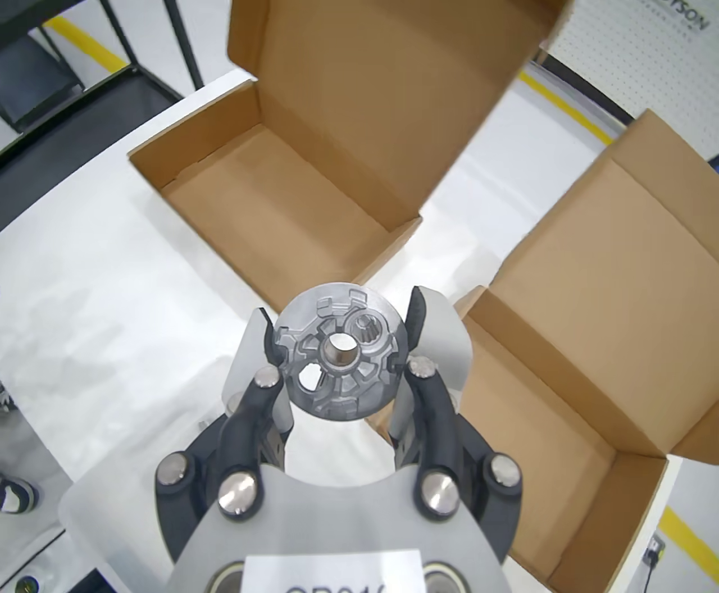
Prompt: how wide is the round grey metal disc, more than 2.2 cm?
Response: yes

